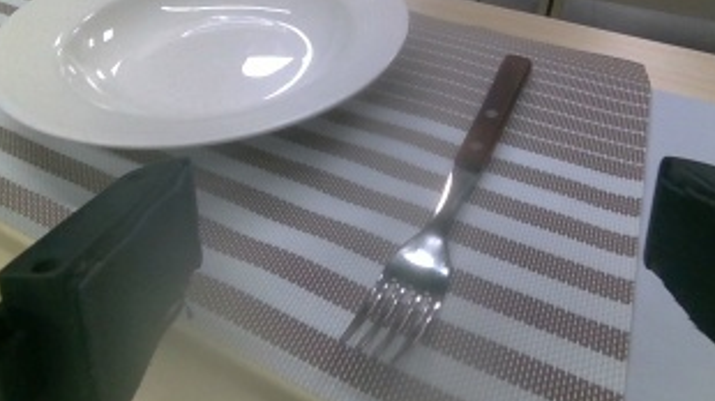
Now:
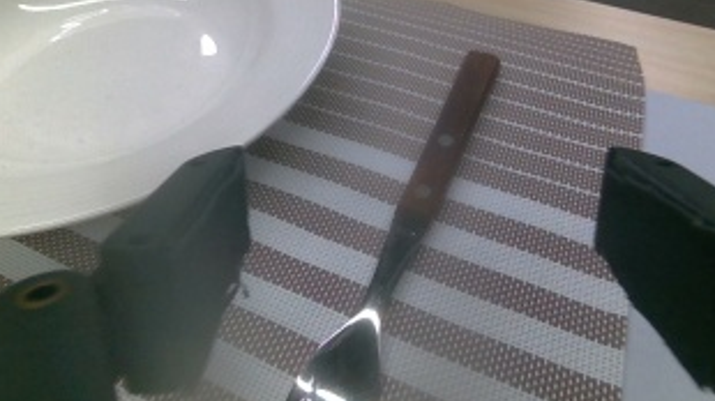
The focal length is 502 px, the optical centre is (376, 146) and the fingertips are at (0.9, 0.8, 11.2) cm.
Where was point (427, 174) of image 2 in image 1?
[479, 135]
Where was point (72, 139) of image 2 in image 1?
[197, 103]
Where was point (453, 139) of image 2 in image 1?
[497, 113]
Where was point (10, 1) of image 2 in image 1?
[156, 3]
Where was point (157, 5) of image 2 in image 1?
[261, 14]
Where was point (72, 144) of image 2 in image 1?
[197, 107]
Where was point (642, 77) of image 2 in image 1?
[648, 81]
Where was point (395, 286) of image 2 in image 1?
[457, 211]
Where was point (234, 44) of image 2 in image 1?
[319, 44]
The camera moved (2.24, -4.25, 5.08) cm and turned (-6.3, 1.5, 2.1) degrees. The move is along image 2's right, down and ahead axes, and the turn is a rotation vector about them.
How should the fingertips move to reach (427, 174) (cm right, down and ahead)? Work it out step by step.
Same point in image 1: (479, 135)
Lens distortion: small
Corrected for the turn = (479, 135) rotated by (6.3, -1.5, -2.1) degrees = (465, 76)
Shift in y = 76 - 174 = -98 px
Pixels from centre = 76 - 146 = -70 px
Depth = (focal length * move down - pixels from centre * move ahead) / shift = (502 * (-4.25) - (-70) * 5.08) / (-98) = (-2133.5 - (-355.6)) / (-98) = -1777.9 / (-98) = 18.1 cm
Right of the camera = (x - centre x) * depth / focal length = (427 - 376) * 18.1 / 502 = 1.8 cm
Down from the camera = (y - centre y) * depth / focal length = (174 - 146) * 18.1 / 502 = 1.0 cm
From the fingertips = (right, down, depth) - fingertips = (1.8, 1.0, 18.1) - (0.9, 0.8, 11.2) = (0.9, 0.2, 6.9) cm
Between the fingers? no
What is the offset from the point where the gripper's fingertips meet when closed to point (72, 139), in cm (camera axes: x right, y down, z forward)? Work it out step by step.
Same point in image 1: (197, 103)
Lens distortion: small
Corrected for the turn = (197, 103) rotated by (6.3, -1.5, -2.1) degrees = (177, 53)
Shift in x = 177 - 72 = 105 px
Pixels from centre = 177 - 376 = -199 px
Depth = (focal length * move right - pixels from centre * move ahead) / shift = (502 * 2.24 - (-199) * 5.08) / 105 = (1124.48 - (-1010.92)) / 105 = 2135.4 / 105 = 20.3 cm
Right of the camera = (x - centre x) * depth / focal length = (72 - 376) * 20.3 / 502 = -12.3 cm
Down from the camera = (y - centre y) * depth / focal length = (139 - 146) * 20.3 / 502 = -0.3 cm
From the fingertips = (right, down, depth) - fingertips = (-12.3, -0.3, 20.3) - (0.9, 0.8, 11.2) = (-13.2, -1.1, 9.1) cm
Between the fingers? no
